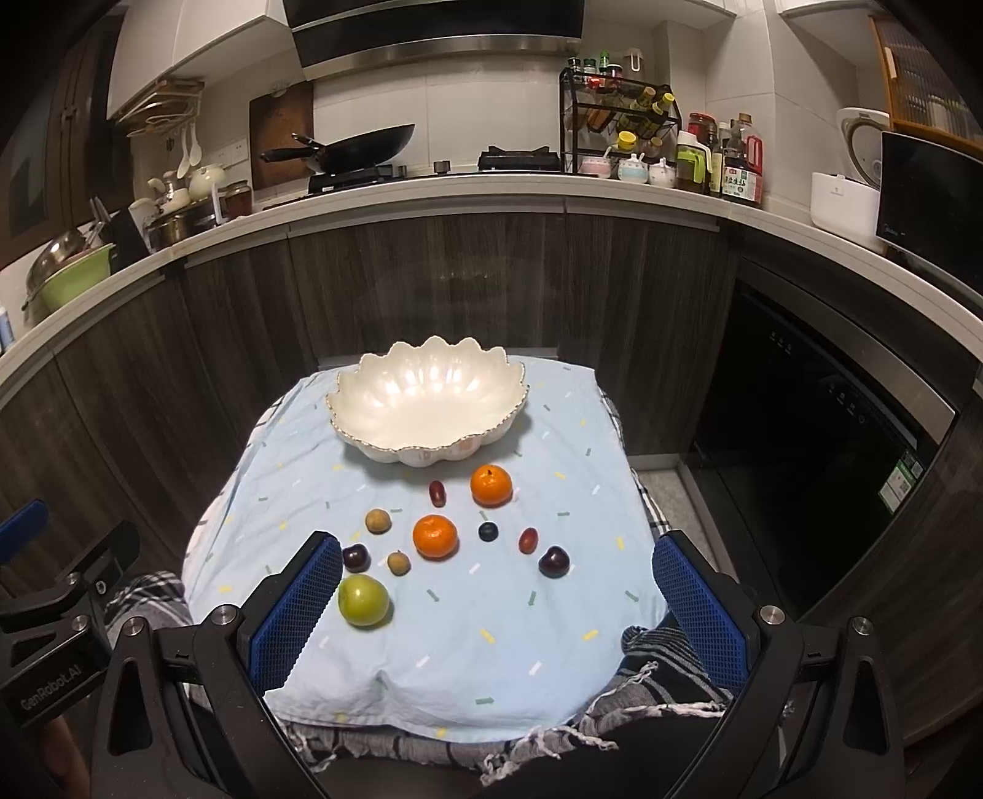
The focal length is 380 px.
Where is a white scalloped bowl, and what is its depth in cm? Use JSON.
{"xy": [427, 400], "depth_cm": 59.2}
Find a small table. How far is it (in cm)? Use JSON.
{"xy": [639, 689], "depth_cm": 20.4}
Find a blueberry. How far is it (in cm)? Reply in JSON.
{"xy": [489, 532], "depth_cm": 38.4}
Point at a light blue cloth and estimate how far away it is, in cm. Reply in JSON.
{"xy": [467, 646], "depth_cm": 28.8}
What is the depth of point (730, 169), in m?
0.605
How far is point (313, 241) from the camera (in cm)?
66.8
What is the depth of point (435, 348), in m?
0.625
